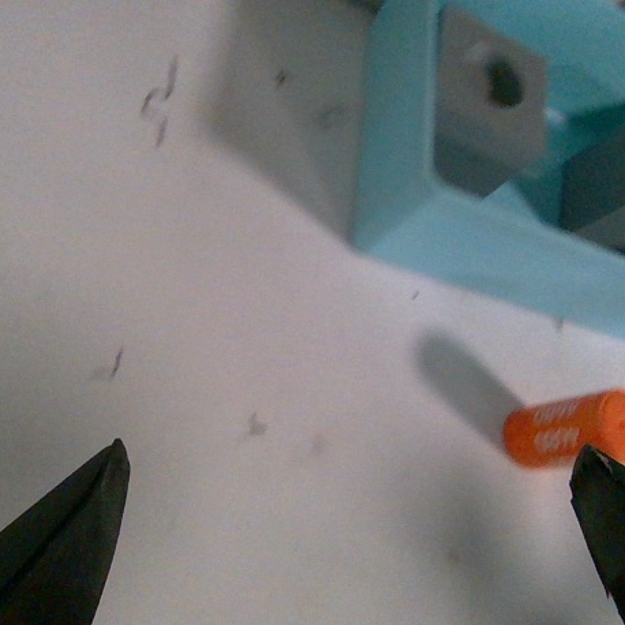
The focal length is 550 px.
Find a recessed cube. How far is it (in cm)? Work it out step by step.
Pixel: (489, 75)
Edge pixels: (488, 193), (494, 31)
Size in pixels = sqrt((494 - 488)**2 + (193 - 31)**2) = 162 px
Real size ~ 11.3 cm
Depth = focal length * real size / size in pixels = 550 * 11.3 / 162 = 38.4 cm
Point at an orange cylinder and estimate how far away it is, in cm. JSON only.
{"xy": [543, 435], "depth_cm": 36.3}
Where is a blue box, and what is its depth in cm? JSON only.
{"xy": [592, 78], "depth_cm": 48.8}
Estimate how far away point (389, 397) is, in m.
0.369
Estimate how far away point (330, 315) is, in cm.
36.9
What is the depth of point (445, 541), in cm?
35.5
